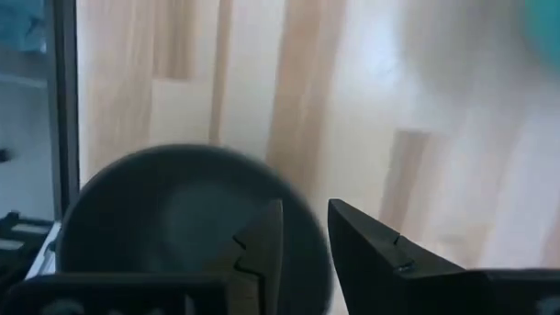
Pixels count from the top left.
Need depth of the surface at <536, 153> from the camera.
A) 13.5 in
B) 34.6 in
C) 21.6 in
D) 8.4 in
D) 8.4 in
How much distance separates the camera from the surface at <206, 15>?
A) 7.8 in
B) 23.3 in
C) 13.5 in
A) 7.8 in
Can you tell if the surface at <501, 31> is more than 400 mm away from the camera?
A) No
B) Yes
A) No
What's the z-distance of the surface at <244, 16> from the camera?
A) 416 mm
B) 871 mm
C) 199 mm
C) 199 mm
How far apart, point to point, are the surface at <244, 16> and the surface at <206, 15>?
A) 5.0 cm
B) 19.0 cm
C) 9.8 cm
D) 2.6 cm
D) 2.6 cm
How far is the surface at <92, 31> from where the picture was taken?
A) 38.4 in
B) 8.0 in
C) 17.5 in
B) 8.0 in
